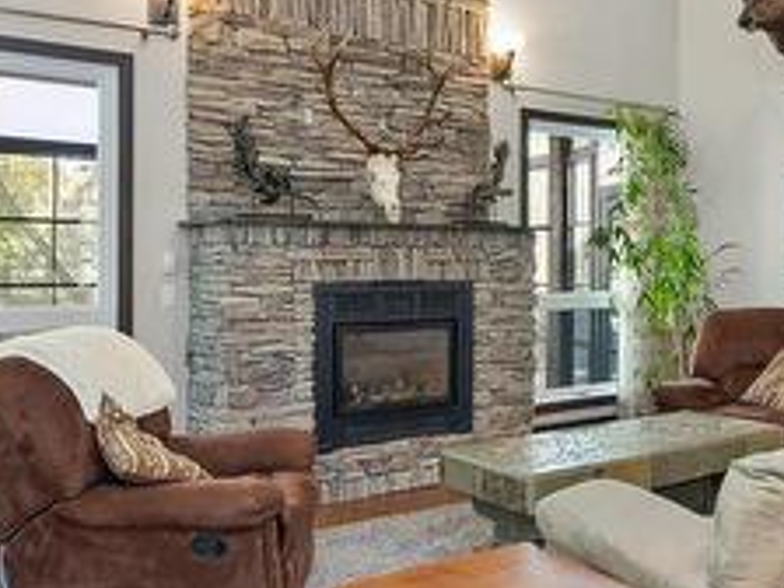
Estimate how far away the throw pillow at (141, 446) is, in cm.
292.5
